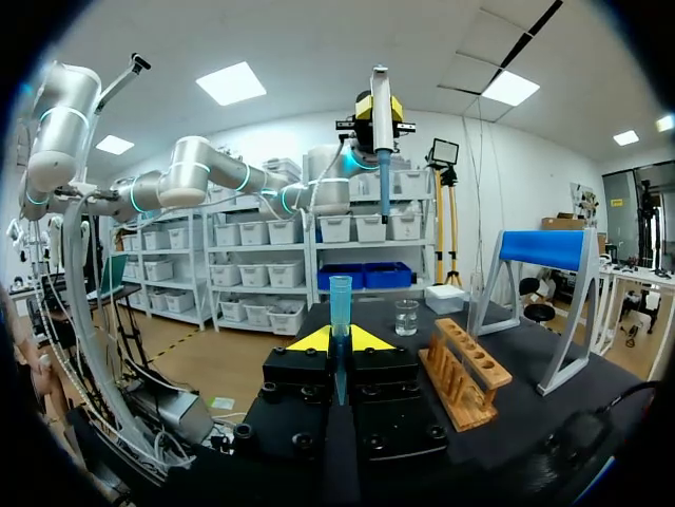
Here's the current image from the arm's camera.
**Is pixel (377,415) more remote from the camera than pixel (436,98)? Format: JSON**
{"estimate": false}

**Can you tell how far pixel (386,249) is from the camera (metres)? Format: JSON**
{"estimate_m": 2.52}

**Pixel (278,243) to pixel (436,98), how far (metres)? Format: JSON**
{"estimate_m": 2.46}

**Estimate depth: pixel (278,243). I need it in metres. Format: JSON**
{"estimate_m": 2.09}

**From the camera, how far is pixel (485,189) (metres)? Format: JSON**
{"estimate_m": 2.40}

